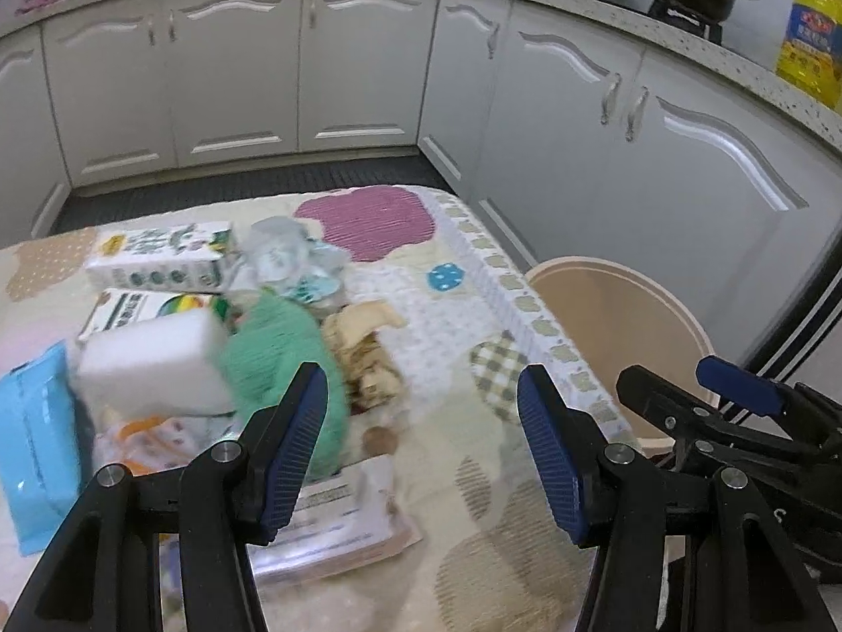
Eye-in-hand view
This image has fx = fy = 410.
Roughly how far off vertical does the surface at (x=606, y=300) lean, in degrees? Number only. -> 7
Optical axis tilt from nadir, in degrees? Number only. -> 44
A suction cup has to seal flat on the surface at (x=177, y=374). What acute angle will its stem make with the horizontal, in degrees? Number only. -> 7
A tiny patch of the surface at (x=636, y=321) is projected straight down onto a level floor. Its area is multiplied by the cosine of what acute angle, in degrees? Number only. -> 84
